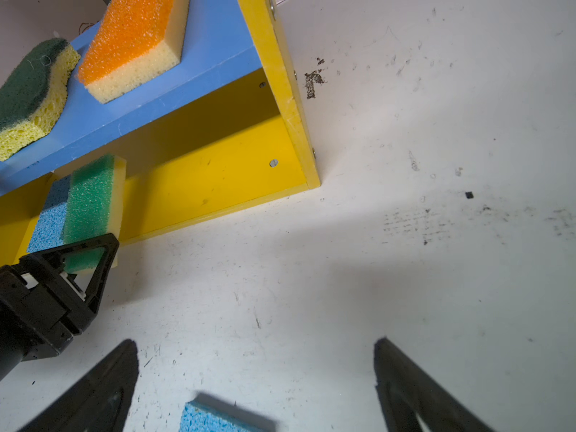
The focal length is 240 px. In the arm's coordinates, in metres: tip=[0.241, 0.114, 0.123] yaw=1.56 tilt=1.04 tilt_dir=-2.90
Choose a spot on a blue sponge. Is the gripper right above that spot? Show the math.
Blue sponge: pixel (203, 419)
Where the gripper would land: (313, 354)
Offset right in the picture ≈ -0.087 m
Offset up in the picture ≈ -0.040 m
Picture right, in the arm's axes = (cos(yaw), sin(yaw)) = (cos(1.56), sin(1.56)) = (0.011, 1.000)
Picture up, in the arm's axes = (-sin(yaw), cos(yaw)) = (-1.000, 0.011)
Move = offset right × picture right + offset up × picture up = -0.087 × (0.011, 1.000) + (-0.040) × (-1.000, 0.011) = (0.039, -0.087) m
Goal = tip + move = (0.241, 0.114) + (0.039, -0.087) = (0.280, 0.027) m
Distance to move = √(0.039² + (-0.087)²) = 0.095 m
Lined up (within 0.02 m)? 0.095 ≥ 0.02, so no
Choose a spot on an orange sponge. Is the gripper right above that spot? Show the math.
Orange sponge: pixel (135, 48)
Where the gripper would land: (313, 354)
Offset right in the picture ≈ -0.057 m
Offset up in the picture ≈ 0.152 m
Picture right, in the arm's axes = (cos(yaw), sin(yaw)) = (cos(1.56), sin(1.56)) = (0.011, 1.000)
Picture up, in the arm's axes = (-sin(yaw), cos(yaw)) = (-1.000, 0.011)
Move = offset right × picture right + offset up × picture up = -0.057 × (0.011, 1.000) + 0.152 × (-1.000, 0.011) = (-0.153, -0.055) m
Goal = tip + move = (0.241, 0.114) + (-0.153, -0.055) = (0.088, 0.059) m
Distance to move = √((-0.153)² + (-0.055)²) = 0.163 m
Lined up (within 0.02 m)? 0.163 ≥ 0.02, so no
